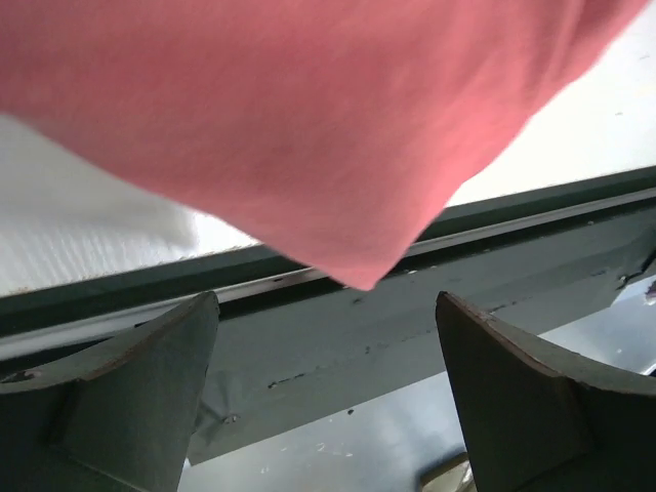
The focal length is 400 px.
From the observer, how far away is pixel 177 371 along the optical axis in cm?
11.0

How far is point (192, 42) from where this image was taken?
0.104 meters

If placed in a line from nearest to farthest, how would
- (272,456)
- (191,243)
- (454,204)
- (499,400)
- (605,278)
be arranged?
(499,400) < (191,243) < (454,204) < (272,456) < (605,278)

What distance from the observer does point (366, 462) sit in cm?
38.2

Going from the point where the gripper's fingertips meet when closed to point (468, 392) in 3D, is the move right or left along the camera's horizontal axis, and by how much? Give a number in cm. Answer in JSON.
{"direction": "right", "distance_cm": 4.3}

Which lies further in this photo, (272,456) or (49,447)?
(272,456)

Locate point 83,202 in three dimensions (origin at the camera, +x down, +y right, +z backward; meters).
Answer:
(-0.016, -0.077, -0.127)

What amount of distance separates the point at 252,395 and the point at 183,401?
0.396 feet

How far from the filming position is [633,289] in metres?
0.406

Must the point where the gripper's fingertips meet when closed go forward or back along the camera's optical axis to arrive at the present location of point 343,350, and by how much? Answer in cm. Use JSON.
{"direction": "forward", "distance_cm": 9.1}

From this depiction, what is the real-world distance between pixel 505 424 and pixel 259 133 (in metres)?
0.101

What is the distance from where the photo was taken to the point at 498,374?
0.308ft

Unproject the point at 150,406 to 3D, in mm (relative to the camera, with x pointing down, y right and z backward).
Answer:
(36, -42, -94)

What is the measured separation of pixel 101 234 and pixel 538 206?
23.2cm

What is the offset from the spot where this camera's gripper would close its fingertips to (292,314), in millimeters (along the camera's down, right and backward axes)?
(14, -16, -53)

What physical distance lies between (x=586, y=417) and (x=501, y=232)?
201mm

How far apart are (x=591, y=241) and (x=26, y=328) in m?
0.347

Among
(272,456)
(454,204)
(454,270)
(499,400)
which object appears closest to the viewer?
(499,400)

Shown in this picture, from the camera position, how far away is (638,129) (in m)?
0.218

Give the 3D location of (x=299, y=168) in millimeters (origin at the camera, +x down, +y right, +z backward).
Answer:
(-27, -9, -128)

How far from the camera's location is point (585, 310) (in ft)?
1.246

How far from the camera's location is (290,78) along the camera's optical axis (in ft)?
0.376

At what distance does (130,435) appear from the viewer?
0.280 feet

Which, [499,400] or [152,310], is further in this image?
[152,310]

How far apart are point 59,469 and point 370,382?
0.235 metres

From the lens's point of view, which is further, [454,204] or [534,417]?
[454,204]

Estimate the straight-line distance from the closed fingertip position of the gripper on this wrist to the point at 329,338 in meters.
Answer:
0.084
